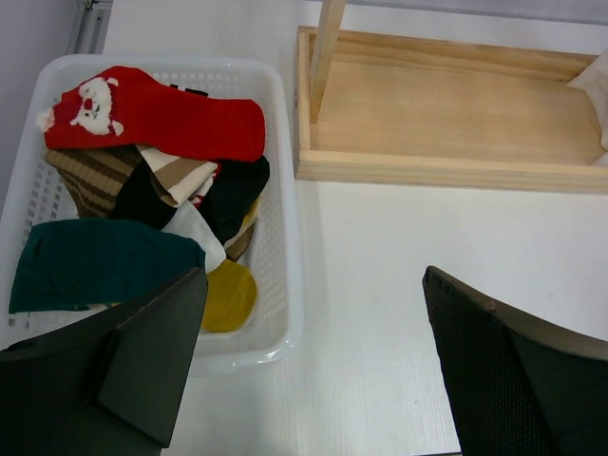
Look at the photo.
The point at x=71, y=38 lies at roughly 585 millimetres from the camera.
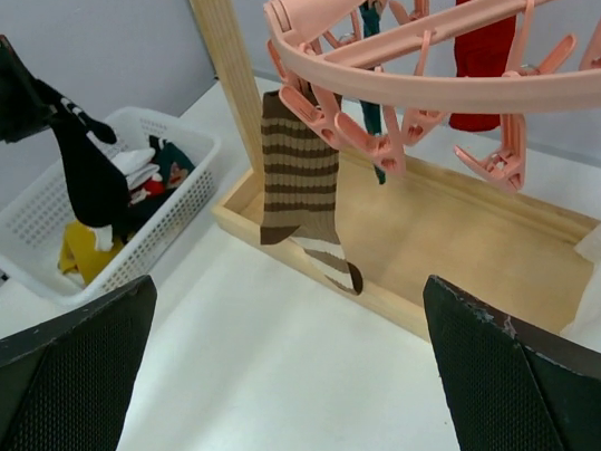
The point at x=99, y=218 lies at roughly 571 millimetres from the camera.
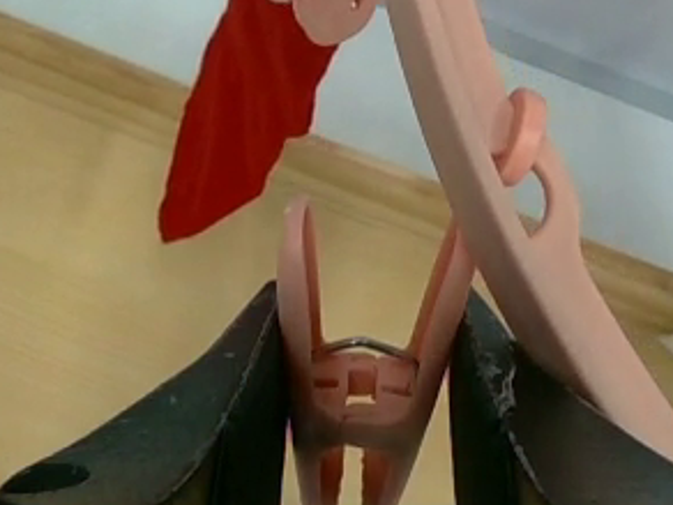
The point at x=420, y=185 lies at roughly 480 millimetres from the camera.
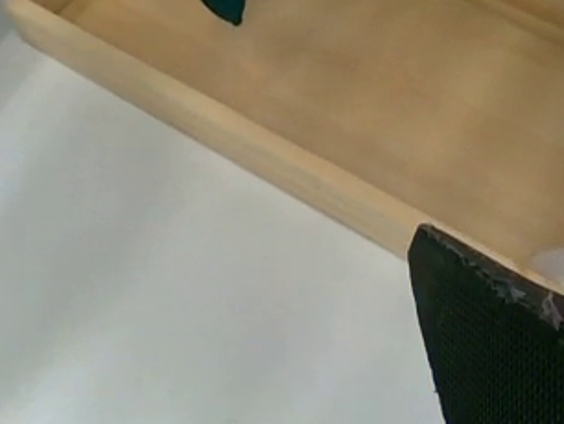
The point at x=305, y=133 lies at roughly 559 millimetres from the camera.
